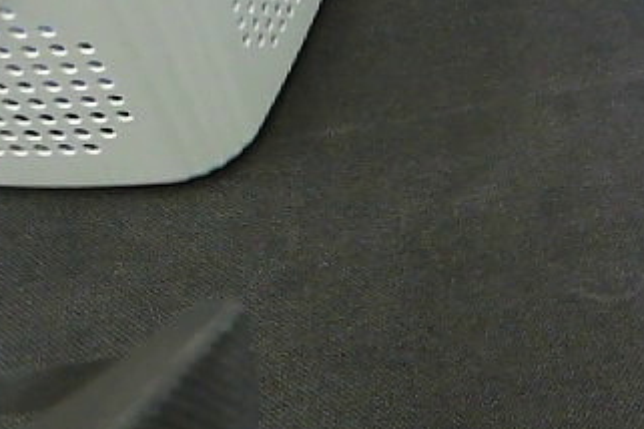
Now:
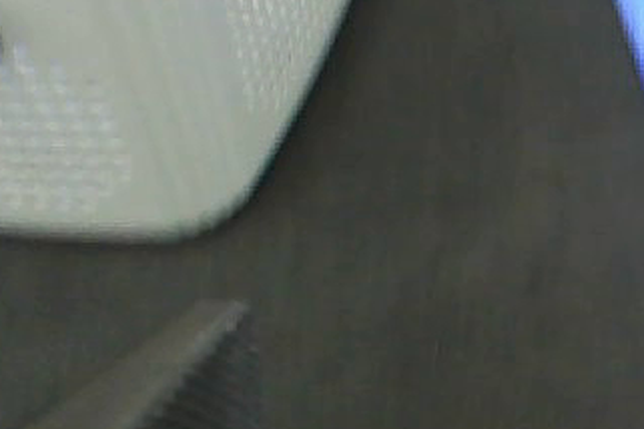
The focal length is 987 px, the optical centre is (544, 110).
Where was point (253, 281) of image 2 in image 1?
[265, 223]
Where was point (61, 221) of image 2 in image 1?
[68, 173]
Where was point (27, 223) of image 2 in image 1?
[34, 177]
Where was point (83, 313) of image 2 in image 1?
[97, 263]
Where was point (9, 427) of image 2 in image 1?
[30, 377]
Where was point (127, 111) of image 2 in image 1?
[122, 53]
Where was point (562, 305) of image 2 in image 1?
[578, 229]
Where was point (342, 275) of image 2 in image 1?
[354, 212]
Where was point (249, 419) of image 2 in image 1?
on the gripper
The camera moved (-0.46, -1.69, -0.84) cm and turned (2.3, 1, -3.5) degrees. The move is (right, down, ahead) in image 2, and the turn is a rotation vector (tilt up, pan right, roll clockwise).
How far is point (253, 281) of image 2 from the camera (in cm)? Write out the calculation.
Same point in image 1: (265, 223)
Lens distortion: small
Corrected for the turn = (265, 223) rotated by (-2.3, -1, 3.5) degrees = (237, 246)
Disparity in y = 246 - 281 = -35 px
Pixels from centre = 246 - 110 = 136 px
Depth = (focal length * move down - pixels from centre * move ahead) / disparity = (987 * (-1.69) - 136 * (-0.84)) / (-35) = (-1668.03 - (-114.24)) / (-35) = -1553.79 / (-35) = 44.4 cm
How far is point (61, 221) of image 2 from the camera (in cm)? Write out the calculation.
Same point in image 1: (68, 173)
Lens distortion: small
Corrected for the turn = (68, 173) rotated by (-2.3, -1, 3.5) degrees = (41, 184)
Disparity in y = 184 - 221 = -37 px
Pixels from centre = 184 - 110 = 74 px
Depth = (focal length * move down - pixels from centre * move ahead) / disparity = (987 * (-1.69) - 74 * (-0.84)) / (-37) = (-1668.03 - (-62.16)) / (-37) = -1605.87 / (-37) = 43.4 cm
